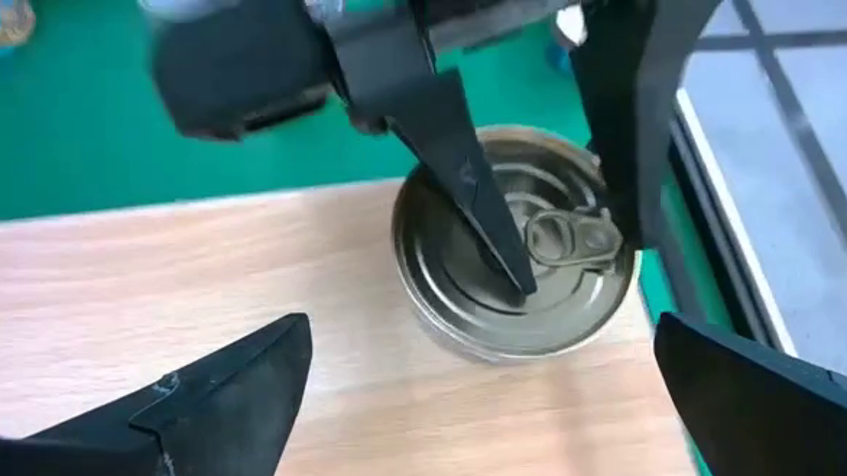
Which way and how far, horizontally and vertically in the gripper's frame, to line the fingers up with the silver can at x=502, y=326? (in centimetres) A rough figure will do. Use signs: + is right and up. 1, -2
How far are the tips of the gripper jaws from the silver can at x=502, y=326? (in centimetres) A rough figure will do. 5
